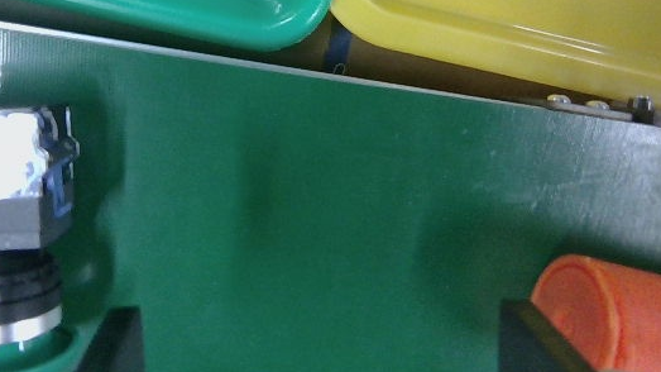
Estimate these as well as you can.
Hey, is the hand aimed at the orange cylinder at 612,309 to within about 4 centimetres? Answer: No.
